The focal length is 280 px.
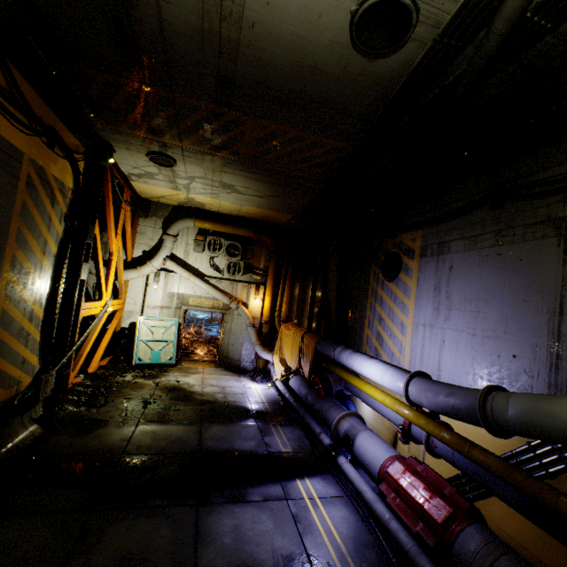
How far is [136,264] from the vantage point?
41.4 ft

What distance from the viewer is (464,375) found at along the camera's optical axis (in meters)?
5.31

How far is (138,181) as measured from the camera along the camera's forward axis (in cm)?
1055

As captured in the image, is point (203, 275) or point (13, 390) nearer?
point (13, 390)

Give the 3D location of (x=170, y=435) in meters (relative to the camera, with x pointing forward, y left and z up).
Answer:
(6.60, 2.63, -3.54)

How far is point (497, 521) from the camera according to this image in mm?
4422

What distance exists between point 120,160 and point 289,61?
6947 mm

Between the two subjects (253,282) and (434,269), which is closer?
(434,269)

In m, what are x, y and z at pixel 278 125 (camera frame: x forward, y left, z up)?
(6.09, 0.10, 3.40)

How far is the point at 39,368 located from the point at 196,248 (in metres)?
7.64

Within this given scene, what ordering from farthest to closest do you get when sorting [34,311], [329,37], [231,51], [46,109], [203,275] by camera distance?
[203,275] > [34,311] > [46,109] > [231,51] > [329,37]

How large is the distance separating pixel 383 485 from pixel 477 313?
3554mm

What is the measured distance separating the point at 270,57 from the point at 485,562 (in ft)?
24.3

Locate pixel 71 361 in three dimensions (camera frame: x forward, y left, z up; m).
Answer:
(7.82, 5.85, -2.16)

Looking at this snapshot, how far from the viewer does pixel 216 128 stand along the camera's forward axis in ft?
21.3

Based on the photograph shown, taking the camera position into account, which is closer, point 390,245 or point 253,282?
point 390,245

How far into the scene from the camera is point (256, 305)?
44.4ft

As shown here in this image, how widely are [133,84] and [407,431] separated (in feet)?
27.7

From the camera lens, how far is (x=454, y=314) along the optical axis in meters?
5.70

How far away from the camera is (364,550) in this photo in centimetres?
412

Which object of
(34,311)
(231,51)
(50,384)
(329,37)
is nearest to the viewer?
(329,37)

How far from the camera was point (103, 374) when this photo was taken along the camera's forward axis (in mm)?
10094

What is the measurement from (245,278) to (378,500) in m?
10.5
